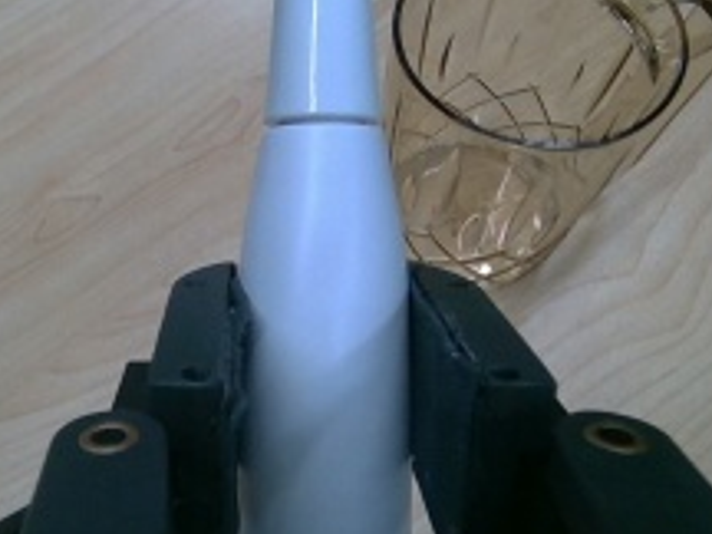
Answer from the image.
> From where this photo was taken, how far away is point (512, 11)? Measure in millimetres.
About 241 millimetres.
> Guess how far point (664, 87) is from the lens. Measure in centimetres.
It's roughly 20 centimetres from the lens.
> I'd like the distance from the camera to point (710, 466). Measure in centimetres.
26 centimetres.
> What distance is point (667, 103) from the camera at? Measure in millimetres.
Roughly 193 millimetres.
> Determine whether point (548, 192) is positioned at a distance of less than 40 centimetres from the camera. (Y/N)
Y
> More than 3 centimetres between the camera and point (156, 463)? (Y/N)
Y
